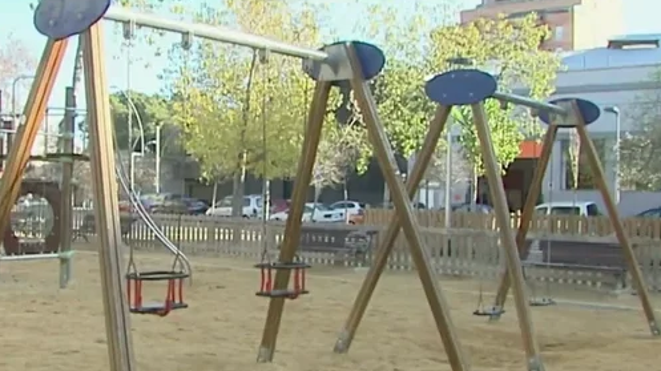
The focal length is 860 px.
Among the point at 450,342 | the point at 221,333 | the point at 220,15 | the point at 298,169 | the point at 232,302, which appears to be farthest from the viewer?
the point at 220,15

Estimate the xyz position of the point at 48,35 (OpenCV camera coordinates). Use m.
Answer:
(-1.60, -0.85, 4.87)

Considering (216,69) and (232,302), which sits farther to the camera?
(216,69)

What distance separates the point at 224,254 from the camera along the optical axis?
18.9 meters

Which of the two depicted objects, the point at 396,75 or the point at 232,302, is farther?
the point at 396,75

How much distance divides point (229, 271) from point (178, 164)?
132ft

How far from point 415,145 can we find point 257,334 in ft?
54.5

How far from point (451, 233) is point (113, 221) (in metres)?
11.2

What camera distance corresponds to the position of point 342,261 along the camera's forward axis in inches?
651

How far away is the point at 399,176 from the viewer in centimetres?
640

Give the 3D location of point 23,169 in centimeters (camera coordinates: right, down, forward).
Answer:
(-186, -10, 515)

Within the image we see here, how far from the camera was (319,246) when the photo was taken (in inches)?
669

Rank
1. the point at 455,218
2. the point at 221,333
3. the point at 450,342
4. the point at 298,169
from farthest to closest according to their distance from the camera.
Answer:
the point at 455,218
the point at 221,333
the point at 298,169
the point at 450,342

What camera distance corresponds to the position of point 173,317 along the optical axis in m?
9.44

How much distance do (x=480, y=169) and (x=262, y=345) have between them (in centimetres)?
2210

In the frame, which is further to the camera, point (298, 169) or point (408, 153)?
point (408, 153)

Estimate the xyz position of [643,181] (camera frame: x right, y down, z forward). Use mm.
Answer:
(9357, -112, 26370)

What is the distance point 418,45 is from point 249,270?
11.1 metres

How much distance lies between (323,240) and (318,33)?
704 cm

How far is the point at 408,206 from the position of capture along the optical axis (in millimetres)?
6249

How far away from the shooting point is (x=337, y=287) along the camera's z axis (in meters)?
12.9

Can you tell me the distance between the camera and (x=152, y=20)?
5303 mm

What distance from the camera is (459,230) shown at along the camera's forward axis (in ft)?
49.1
